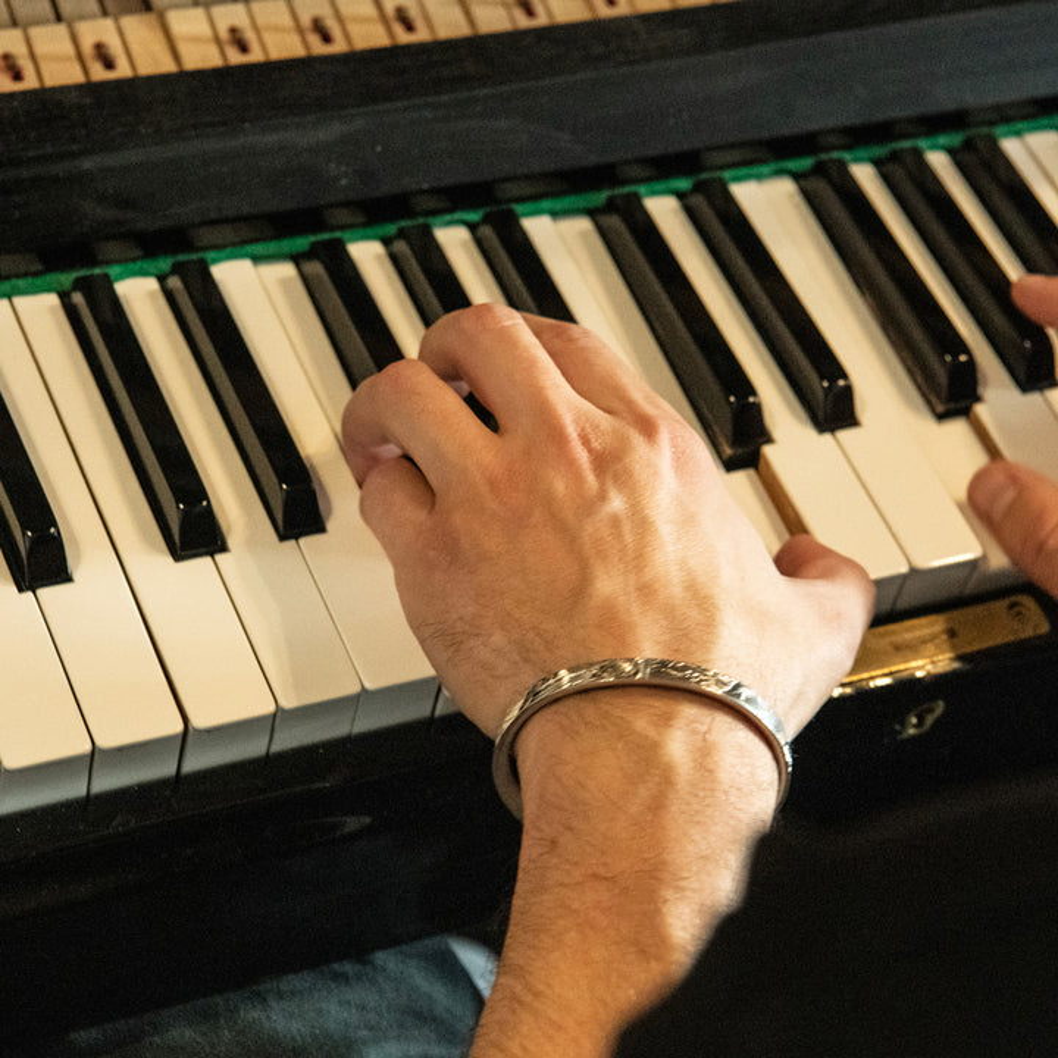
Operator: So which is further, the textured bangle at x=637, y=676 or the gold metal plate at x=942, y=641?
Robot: gold metal plate
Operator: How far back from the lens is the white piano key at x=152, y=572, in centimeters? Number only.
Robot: 60.6
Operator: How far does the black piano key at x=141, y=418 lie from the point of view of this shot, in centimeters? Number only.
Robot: 62.7
